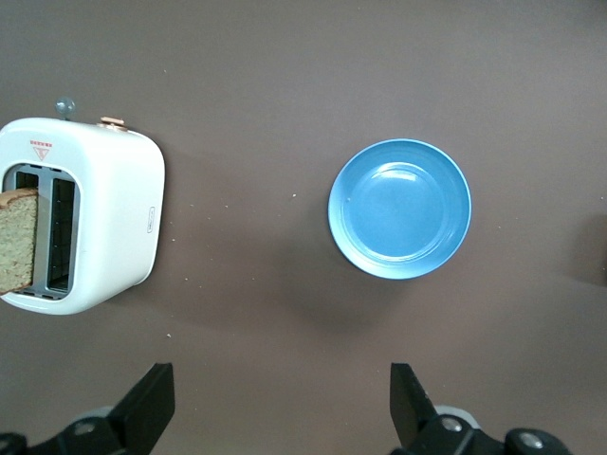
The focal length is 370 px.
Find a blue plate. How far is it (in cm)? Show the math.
Location: (399, 199)
Edge pixels: (328, 209), (470, 209)
Span in the image = 470 - 328 = 142 px
True span ≈ 19.8 cm
Depth = focal length * true span / span in the image = 370 * 19.8 / 142 = 51.6 cm
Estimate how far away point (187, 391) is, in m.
0.61
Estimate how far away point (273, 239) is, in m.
0.56
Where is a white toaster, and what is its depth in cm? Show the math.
Location: (98, 174)
Edge pixels: (81, 123), (84, 309)
Span in the image = sqrt((84 - 81)^2 + (309 - 123)^2) = 186 px
True span ≈ 21.1 cm
Depth = focal length * true span / span in the image = 370 * 21.1 / 186 = 42.0 cm
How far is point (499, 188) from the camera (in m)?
0.53
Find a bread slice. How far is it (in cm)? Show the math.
Location: (17, 203)
Edge pixels: (18, 189), (18, 288)
Span in the image = 288 - 189 = 99 px
True span ≈ 11.0 cm
Depth = focal length * true span / span in the image = 370 * 11.0 / 99 = 41.1 cm
